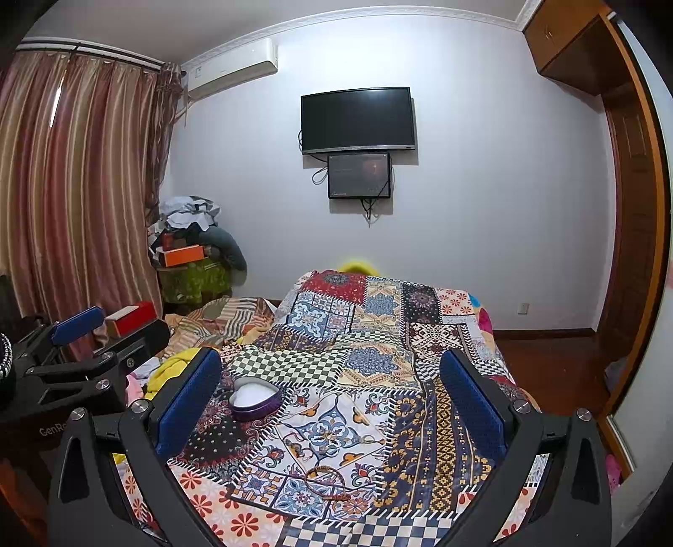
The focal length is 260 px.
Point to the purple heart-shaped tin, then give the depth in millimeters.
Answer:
(255, 398), 439 millimeters

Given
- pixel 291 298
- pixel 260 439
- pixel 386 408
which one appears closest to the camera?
pixel 260 439

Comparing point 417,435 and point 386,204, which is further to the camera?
point 386,204

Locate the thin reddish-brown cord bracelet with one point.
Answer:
(326, 484)

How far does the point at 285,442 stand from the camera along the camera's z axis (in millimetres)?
356

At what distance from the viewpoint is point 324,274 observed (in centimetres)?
109.8

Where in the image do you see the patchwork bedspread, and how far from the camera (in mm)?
(425, 421), 344 mm

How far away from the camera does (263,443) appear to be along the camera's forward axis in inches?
13.79

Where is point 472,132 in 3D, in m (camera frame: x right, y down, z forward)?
(0.937, -0.938, 1.294)

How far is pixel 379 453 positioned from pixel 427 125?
1716 mm

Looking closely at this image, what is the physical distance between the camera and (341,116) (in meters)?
1.44

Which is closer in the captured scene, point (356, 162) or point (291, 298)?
point (291, 298)

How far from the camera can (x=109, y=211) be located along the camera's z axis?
4.464 ft

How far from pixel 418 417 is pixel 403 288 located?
65.5cm

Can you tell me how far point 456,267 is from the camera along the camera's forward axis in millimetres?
1580

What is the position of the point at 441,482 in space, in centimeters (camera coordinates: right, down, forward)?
(13.8, 25.0, 22.1)

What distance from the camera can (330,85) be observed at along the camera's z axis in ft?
4.74

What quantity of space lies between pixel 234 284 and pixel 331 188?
3.684ft

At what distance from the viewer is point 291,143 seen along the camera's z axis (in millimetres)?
1639

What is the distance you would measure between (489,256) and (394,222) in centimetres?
69.6
